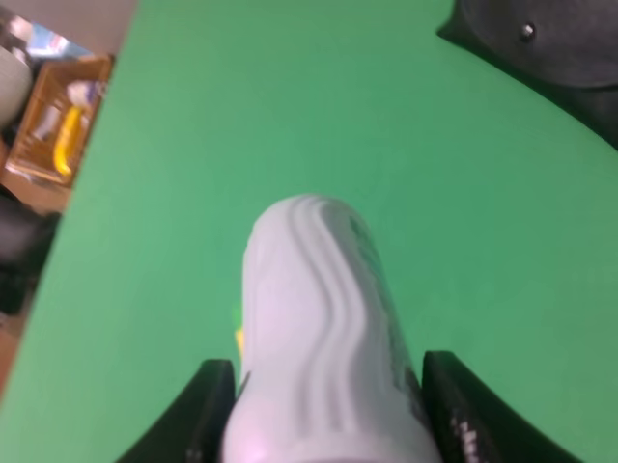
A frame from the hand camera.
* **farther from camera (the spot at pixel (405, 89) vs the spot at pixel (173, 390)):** The spot at pixel (173, 390)
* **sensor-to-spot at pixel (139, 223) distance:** 58.3 cm
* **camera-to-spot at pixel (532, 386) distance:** 27.5 cm
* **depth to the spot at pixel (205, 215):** 50.9 cm
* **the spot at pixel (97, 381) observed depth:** 53.8 cm
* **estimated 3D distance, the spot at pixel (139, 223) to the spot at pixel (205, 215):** 10.7 cm
